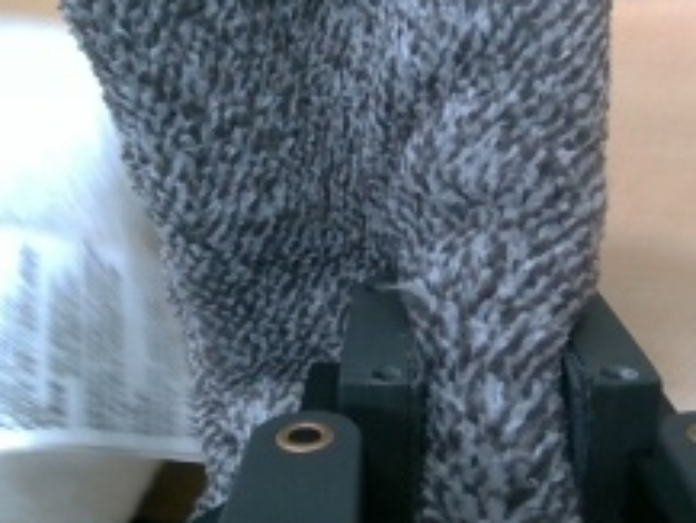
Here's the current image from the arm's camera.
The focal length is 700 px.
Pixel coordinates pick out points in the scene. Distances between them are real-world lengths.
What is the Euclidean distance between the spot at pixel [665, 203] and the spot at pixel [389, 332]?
Best guess: 12.8 centimetres.
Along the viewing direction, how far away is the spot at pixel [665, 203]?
Maybe 18.2 centimetres.
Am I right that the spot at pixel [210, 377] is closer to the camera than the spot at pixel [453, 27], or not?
No.
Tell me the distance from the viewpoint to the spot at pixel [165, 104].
9.4 centimetres or so.
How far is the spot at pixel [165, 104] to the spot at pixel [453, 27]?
Looks like 3.8 centimetres.
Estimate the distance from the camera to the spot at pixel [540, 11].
The camera is 8.0 centimetres from the spot at pixel [540, 11].
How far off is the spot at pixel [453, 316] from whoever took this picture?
Maybe 8.0 centimetres.
